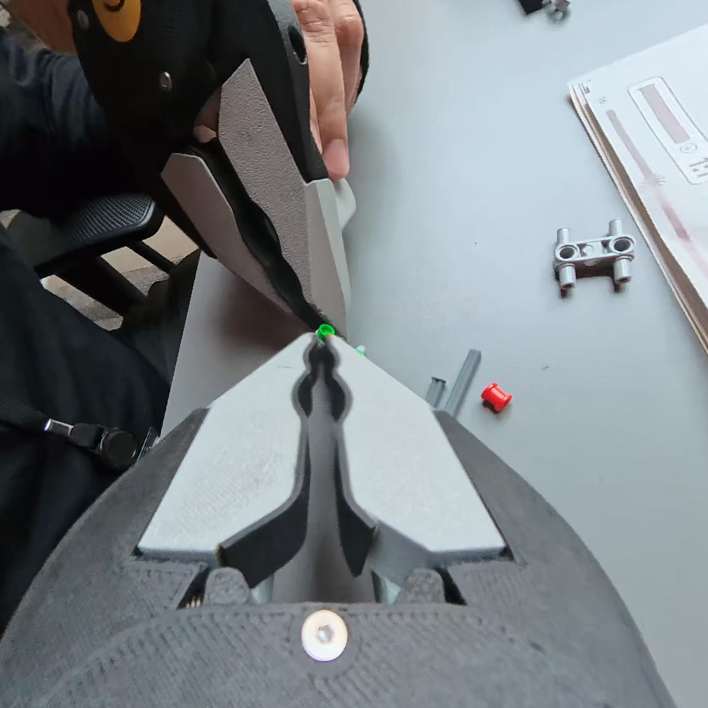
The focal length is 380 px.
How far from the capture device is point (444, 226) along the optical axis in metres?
0.18

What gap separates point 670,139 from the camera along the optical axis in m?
0.15

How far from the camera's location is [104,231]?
32.0cm

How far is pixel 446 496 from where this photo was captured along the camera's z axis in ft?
0.24

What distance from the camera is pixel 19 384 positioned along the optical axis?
0.736ft

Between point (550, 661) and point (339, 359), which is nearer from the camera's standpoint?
point (550, 661)

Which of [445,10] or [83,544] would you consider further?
[445,10]

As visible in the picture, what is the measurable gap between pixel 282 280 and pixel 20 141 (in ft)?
0.98

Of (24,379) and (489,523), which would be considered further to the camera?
(24,379)

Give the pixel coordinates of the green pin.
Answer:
[325, 331]

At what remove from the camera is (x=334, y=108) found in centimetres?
15.8

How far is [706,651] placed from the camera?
0.337 feet

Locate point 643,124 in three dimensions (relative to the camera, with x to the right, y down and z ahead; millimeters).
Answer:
(109, -86, 161)

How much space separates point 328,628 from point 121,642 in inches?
1.06

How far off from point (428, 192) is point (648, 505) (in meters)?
0.15

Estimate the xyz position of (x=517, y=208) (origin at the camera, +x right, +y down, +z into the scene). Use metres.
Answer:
(0.067, -0.060, 0.169)

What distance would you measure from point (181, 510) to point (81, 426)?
0.23 meters

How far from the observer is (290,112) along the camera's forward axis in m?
0.12
